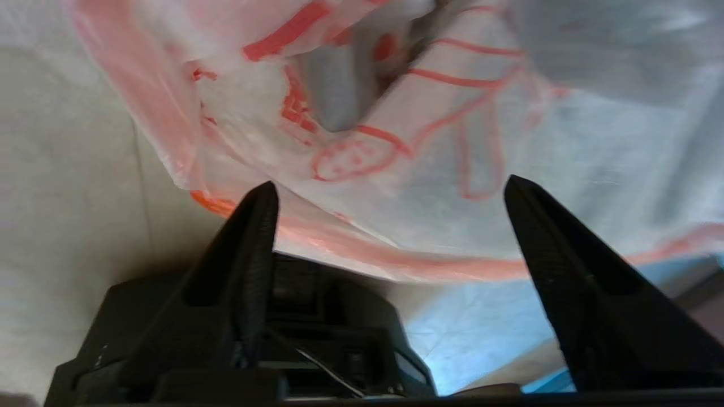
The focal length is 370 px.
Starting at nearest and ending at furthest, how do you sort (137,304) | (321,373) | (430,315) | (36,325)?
(321,373) < (137,304) < (36,325) < (430,315)

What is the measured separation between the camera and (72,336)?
2.117ft

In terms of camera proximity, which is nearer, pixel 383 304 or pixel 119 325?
pixel 119 325

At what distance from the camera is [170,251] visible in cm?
55.2

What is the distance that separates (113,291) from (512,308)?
0.769 metres

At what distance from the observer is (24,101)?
1.251 ft

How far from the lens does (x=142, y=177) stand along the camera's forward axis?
0.461m

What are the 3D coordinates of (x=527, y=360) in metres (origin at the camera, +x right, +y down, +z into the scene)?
(0.484, 0.444, 1.059)

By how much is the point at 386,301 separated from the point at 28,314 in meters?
0.587

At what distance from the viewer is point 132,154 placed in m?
0.438

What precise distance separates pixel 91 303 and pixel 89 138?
0.325m

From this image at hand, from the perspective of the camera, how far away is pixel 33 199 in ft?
1.499

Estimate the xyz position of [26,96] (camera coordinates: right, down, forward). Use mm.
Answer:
(-338, -112, 378)

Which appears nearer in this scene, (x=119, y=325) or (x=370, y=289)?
(x=119, y=325)

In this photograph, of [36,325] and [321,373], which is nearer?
[321,373]

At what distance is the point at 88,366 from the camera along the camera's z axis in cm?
39.8

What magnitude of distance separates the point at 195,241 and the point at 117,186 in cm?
12.7

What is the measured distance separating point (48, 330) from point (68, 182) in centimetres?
34.4

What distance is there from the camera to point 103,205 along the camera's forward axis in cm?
47.9

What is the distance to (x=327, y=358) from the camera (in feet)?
1.290

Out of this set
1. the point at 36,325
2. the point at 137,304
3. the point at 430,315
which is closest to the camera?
the point at 137,304

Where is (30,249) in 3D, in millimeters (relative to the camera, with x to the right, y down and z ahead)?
(-450, 59, 508)

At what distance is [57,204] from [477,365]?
1.016 meters
